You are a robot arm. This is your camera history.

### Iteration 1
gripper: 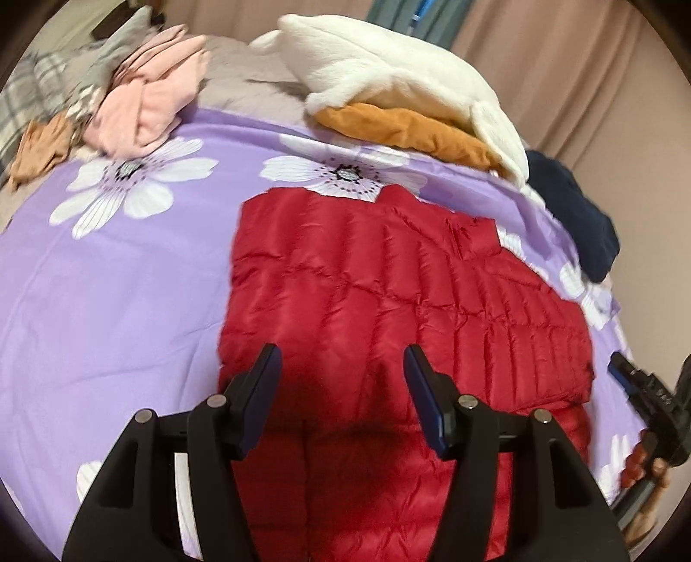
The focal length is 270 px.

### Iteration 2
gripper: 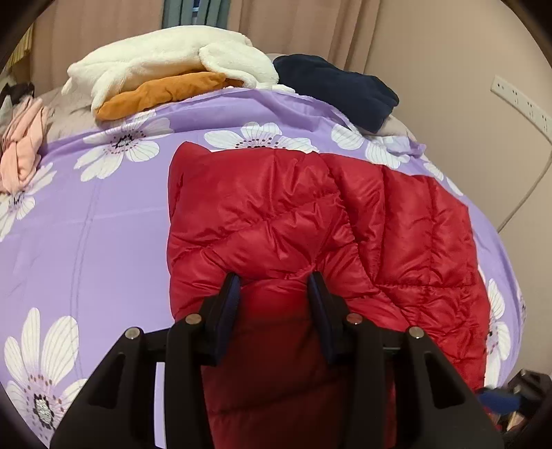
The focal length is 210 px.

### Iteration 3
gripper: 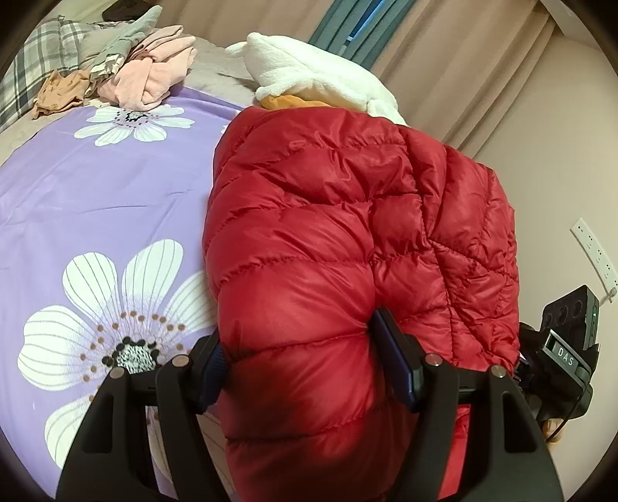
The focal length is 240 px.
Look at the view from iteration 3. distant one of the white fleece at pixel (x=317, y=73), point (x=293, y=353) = white fleece at pixel (x=317, y=73)
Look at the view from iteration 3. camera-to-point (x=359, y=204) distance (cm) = 12.8
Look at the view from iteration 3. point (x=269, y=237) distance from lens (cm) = 10.4
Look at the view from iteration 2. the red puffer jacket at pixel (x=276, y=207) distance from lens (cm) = 13.2
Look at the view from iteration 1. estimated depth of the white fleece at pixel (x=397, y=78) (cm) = 29.6
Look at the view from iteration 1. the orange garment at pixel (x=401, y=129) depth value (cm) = 33.1
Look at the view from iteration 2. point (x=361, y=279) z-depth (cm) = 12.6
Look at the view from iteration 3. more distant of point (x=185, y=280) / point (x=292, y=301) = point (x=185, y=280)
